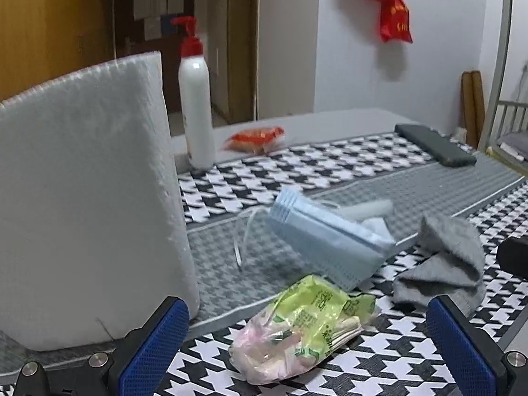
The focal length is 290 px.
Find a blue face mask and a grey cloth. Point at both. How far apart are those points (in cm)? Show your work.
Blue face mask: at (341, 248), depth ≈ 19.1 cm
Grey cloth: at (453, 272), depth ≈ 18.8 cm
Difference in the image plane ≈ 8.6 cm
Depth difference = 19.1 - 18.8 = 0.3 cm
Distance = sqrt(difference in the image plane^2 + depth difference^2) = sqrt(8.6^2 + 0.3^2) = 8.6 cm
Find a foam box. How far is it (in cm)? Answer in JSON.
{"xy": [59, 223], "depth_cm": 9.9}
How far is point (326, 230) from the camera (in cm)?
19.1
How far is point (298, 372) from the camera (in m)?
0.13
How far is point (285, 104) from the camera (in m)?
1.67
